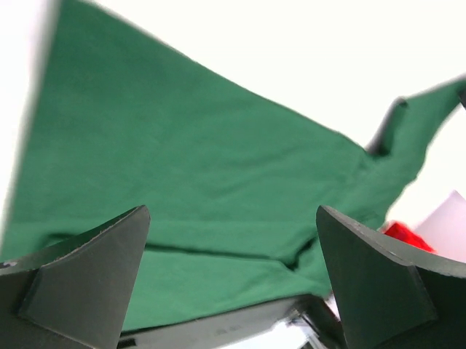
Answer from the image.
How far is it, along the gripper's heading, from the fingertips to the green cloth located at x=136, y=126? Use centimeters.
7.2 centimeters.

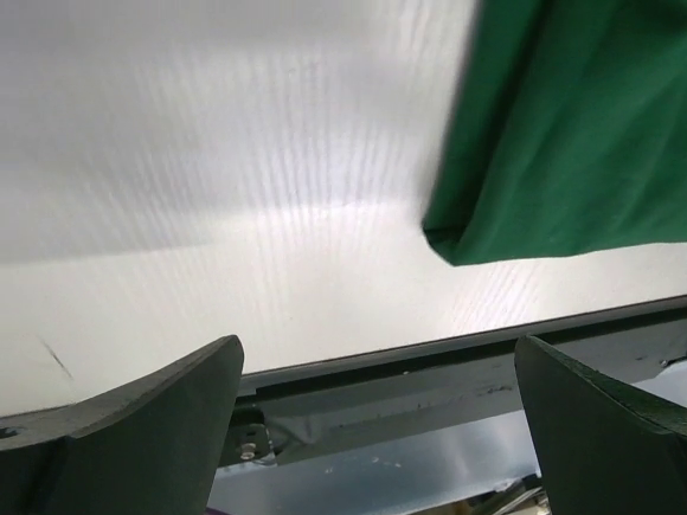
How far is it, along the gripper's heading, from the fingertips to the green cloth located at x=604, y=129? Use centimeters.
5.1 centimeters.

